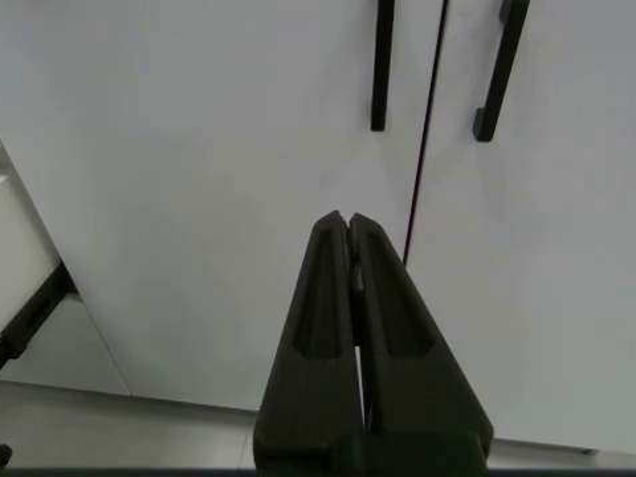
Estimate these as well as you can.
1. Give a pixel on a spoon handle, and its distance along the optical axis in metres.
can't see any spoon handle
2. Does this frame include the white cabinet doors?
yes
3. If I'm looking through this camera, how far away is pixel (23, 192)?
~0.468 m
